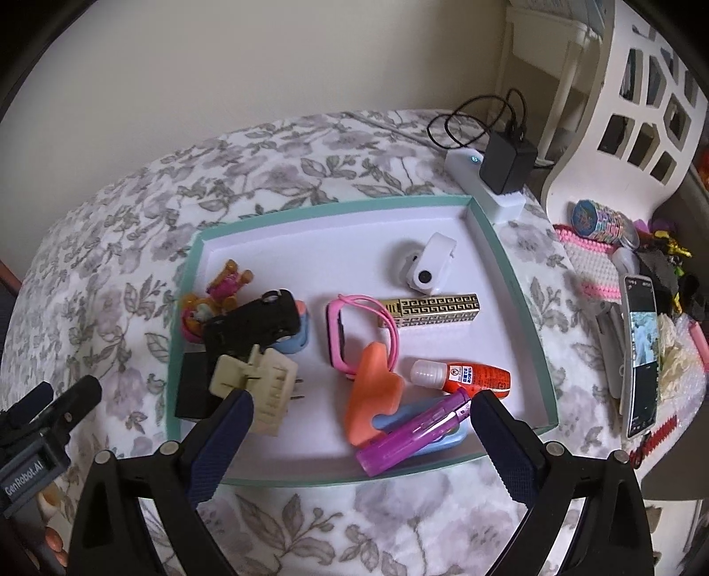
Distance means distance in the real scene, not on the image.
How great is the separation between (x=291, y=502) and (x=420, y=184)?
1.149 ft

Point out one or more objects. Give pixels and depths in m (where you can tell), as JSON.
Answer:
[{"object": "white gadget", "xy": [430, 264], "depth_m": 0.194}, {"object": "pink-and-white pouch", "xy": [590, 266], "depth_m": 0.260}, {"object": "colourful cylinder", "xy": [598, 219]}, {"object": "white chair", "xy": [621, 111]}, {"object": "purple pen", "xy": [412, 439], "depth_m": 0.152}, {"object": "black charger", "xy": [508, 164], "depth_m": 0.215}]

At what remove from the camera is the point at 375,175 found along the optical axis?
12.20 inches

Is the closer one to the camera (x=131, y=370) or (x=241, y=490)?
(x=241, y=490)

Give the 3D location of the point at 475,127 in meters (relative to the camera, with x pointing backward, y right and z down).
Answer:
(-0.385, 0.214, -0.342)

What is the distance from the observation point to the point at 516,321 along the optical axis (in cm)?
20.6

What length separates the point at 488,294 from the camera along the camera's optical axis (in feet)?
0.755

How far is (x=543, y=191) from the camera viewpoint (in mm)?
283

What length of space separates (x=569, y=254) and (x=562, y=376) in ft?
0.559

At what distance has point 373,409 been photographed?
0.540ft

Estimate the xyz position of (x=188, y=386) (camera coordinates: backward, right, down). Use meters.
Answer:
(-0.161, -0.121, 0.053)

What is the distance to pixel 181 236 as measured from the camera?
0.284 metres

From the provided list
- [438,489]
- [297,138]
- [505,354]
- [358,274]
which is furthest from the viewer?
[297,138]

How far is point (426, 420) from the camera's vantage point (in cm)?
15.6

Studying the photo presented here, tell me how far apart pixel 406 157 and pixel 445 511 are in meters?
0.393

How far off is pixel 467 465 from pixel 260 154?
465 millimetres

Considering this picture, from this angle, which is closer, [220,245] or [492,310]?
[492,310]

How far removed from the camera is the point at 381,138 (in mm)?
351
